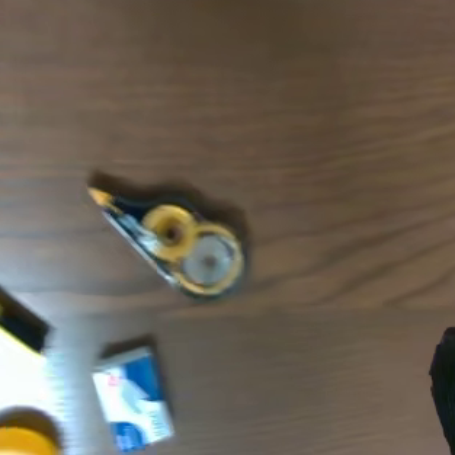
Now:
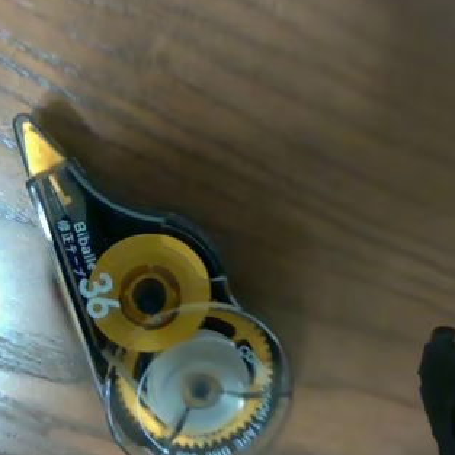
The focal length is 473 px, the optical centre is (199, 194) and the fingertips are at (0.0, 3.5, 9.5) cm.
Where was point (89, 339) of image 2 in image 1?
[154, 260]
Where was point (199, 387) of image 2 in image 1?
[209, 262]
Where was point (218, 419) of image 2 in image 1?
[222, 272]
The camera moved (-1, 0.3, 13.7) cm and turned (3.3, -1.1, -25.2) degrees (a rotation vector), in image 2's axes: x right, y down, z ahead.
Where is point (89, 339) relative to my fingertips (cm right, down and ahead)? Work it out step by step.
In image 1: (154, 260)
Lens distortion: small
Without the rotation = (154, 260) rotated by (-3.3, 1.1, 25.2) degrees = (133, 263)
Disparity in y = 263 - 339 = -76 px
Pixels from centre = 263 - 194 = 69 px
Depth = (focal length × move down - pixels from centre × move ahead) / disparity = (473 × 0.3 - 69 × 13.7) / (-76) = (141.9 - 945.3) / (-76) = -803.4 / (-76) = 10.6 cm
Right of the camera = (x - centre x) × depth / focal length = (89 - 199) × 10.6 / 473 = -2.5 cm
Down from the camera = (y - centre y) × depth / focal length = (339 - 194) × 10.6 / 473 = 3.2 cm
Offset = (right, down, depth) - fingertips = (-2.5, 3.2, 10.6) - (0.0, 3.5, 9.5) = (-2.5, -0.3, 1.1) cm
Would closing now pinch that exact spot? maybe
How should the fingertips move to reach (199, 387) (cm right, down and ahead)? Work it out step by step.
In image 1: (209, 262)
Lens distortion: small
Without the rotation = (209, 262) rotated by (-3.3, 1.1, 25.2) degrees = (182, 289)
Disparity in y = 289 - 387 = -98 px
Pixels from centre = 289 - 194 = 95 px
Depth = (focal length × move down - pixels from centre × move ahead) / disparity = (473 × 0.3 - 95 × 13.7) / (-98) = (141.9 - 1301.5) / (-98) = -1159.6 / (-98) = 11.8 cm
Right of the camera = (x - centre x) × depth / focal length = (199 - 199) × 11.8 / 473 = 0.0 cm
Down from the camera = (y - centre y) × depth / focal length = (387 - 194) × 11.8 / 473 = 4.8 cm
Offset = (right, down, depth) - fingertips = (0.0, 4.8, 11.8) - (0.0, 3.5, 9.5) = (0.0, 1.3, 2.3) cm
Would closing now pinch that exact spot? no
